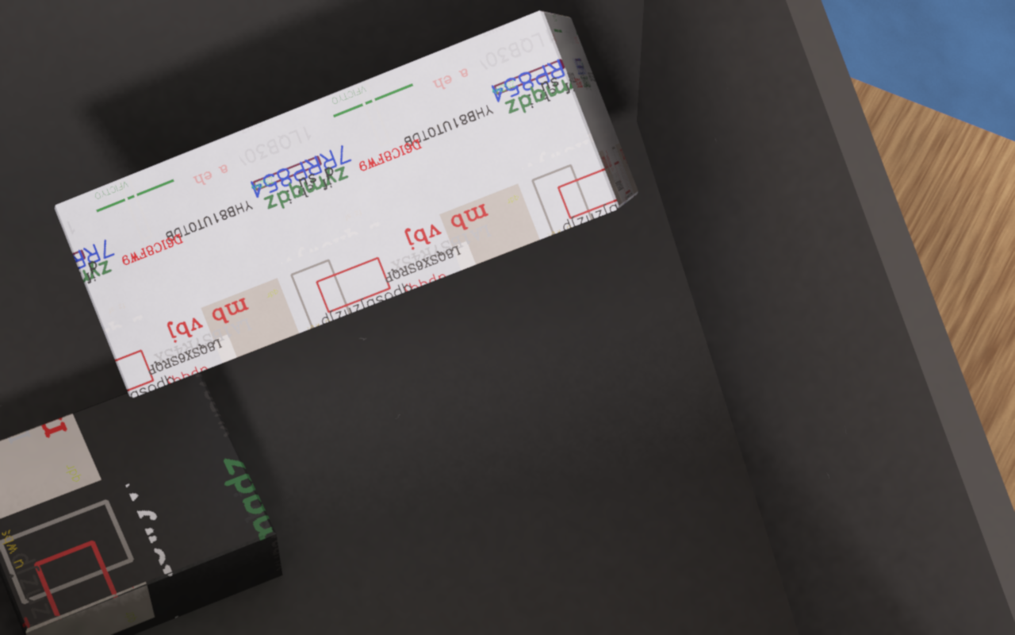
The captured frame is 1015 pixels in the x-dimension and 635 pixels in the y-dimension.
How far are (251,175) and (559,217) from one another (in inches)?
3.66

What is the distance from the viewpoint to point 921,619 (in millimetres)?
696

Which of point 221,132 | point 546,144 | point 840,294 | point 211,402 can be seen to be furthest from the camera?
point 221,132

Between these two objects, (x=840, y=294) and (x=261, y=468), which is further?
(x=261, y=468)

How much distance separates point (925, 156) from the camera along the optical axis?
96.6 centimetres

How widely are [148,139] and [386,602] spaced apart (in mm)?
186

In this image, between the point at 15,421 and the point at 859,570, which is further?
the point at 15,421

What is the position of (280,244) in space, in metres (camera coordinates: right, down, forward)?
(-0.068, -0.022, 0.790)

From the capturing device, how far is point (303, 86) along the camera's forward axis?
0.914 meters

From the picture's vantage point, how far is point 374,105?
0.783m

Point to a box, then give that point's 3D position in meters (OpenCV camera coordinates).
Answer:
(348, 201), at (-0.047, -0.035, 0.786)

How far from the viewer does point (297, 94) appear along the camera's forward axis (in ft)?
3.009

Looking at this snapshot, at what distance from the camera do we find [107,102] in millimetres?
898

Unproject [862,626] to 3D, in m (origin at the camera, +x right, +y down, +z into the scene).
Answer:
(0.103, 0.089, 0.764)

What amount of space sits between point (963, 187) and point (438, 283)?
19.5 centimetres

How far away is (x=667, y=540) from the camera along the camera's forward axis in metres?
0.873

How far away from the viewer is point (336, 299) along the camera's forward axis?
789mm

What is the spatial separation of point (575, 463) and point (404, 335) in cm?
7.8
